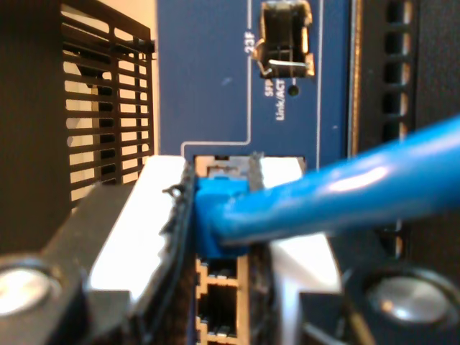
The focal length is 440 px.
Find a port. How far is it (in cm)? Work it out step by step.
Location: (283, 55)
Edges: (259, 40), (308, 38)
Apparent size = √((308 − 259)² + (40 − 38)²) = 49 px
Actual size ≈ 1.0 cm
Depth = focal length × actual size ÷ apparent size = 440 × 1.0 ÷ 49 = 9.0 cm
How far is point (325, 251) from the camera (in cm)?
7.2
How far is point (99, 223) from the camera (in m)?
0.078
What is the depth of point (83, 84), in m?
0.355
